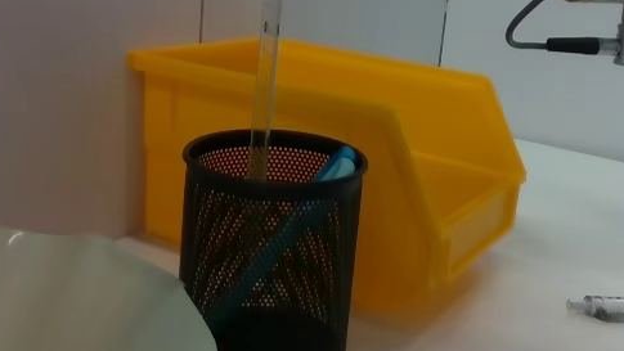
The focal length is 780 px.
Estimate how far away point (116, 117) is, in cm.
47.6
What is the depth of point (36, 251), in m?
0.36
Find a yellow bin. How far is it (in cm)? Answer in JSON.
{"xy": [427, 124], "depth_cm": 53.0}
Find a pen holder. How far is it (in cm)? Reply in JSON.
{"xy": [266, 255], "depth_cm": 32.4}
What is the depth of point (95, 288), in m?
0.34
